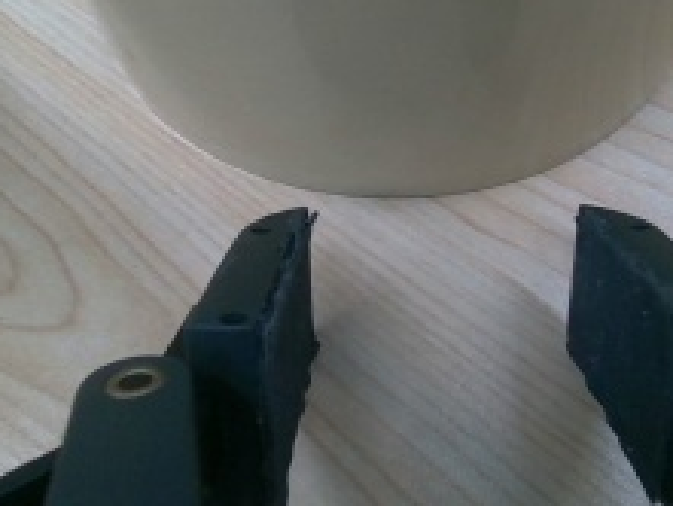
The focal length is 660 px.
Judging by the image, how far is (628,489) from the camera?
9.7 cm

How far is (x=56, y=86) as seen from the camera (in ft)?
0.467

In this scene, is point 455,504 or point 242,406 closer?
point 242,406

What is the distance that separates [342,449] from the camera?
0.103 m

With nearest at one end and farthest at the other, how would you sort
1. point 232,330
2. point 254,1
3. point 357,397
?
point 232,330, point 254,1, point 357,397

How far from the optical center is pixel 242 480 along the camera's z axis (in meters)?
0.069

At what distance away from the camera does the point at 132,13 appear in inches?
3.70

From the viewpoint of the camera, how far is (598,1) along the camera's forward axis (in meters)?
0.087

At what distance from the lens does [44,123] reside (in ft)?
0.451

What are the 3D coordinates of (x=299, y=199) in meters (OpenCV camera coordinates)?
(-0.007, -0.010, 0.125)

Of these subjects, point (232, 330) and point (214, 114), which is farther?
point (214, 114)

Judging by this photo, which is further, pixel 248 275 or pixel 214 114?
pixel 214 114

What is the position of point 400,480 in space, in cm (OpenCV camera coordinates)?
(1.0, 3.4, 10.0)

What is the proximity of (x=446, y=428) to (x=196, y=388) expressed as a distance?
0.161ft

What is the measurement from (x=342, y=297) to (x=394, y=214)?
0.062 ft

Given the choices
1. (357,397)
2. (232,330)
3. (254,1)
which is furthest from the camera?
(357,397)

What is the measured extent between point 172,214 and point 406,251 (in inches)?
1.73

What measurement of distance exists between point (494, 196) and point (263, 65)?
0.050 meters

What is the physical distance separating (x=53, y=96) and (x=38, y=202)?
27 millimetres

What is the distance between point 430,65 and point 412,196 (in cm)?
3.5

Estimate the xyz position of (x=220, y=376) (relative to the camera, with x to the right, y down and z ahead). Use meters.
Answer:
(-0.011, 0.012, 0.067)

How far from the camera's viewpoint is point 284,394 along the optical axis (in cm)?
7.3

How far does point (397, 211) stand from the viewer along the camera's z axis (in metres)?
0.122
